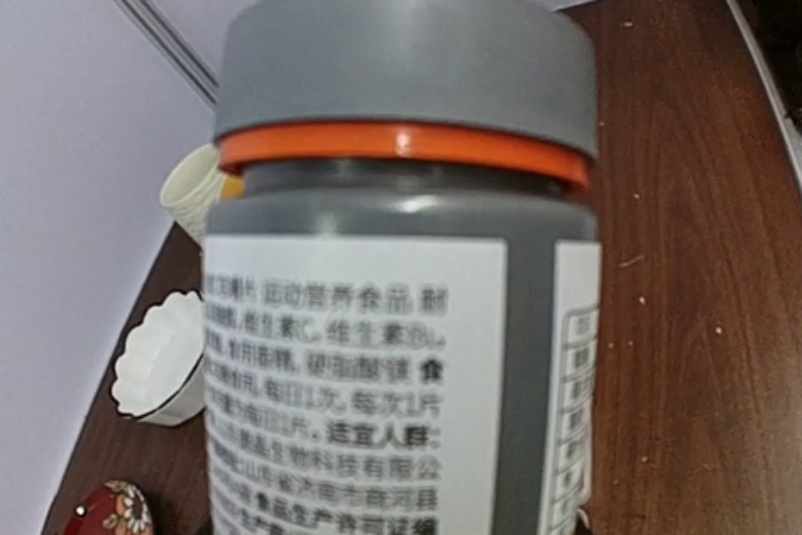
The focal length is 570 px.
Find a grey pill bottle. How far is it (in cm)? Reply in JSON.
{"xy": [403, 266], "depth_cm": 5.1}
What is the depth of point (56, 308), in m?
0.609
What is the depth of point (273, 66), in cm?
5.7
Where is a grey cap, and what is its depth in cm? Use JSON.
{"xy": [364, 49], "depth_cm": 5.2}
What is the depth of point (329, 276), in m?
0.052
